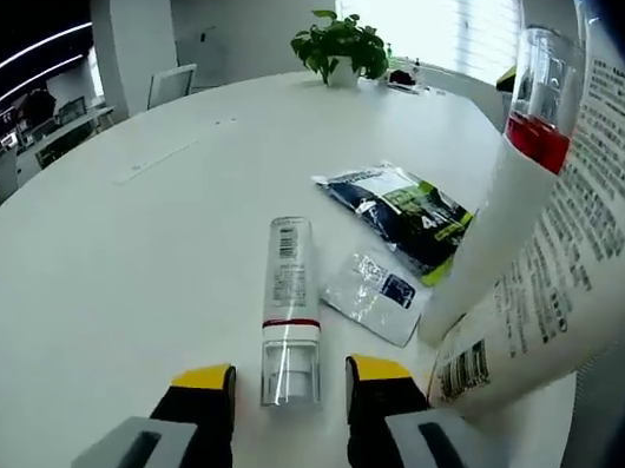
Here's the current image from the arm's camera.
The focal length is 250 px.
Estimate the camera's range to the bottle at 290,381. 96 mm
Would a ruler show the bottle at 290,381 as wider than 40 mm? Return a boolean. false
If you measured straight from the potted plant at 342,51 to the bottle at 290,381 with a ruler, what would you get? 930 mm
